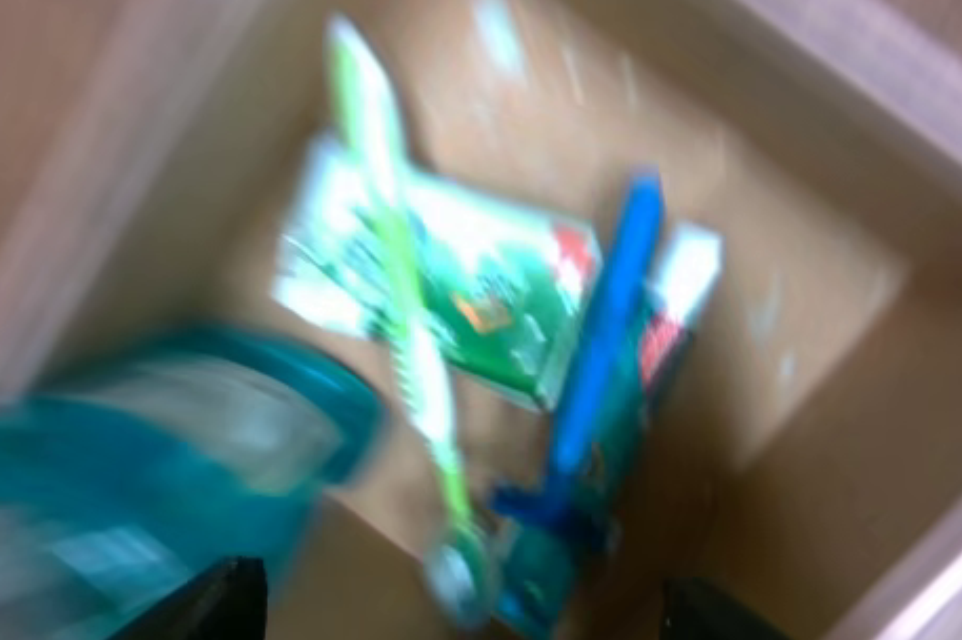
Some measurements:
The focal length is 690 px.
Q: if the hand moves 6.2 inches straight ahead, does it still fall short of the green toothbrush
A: no
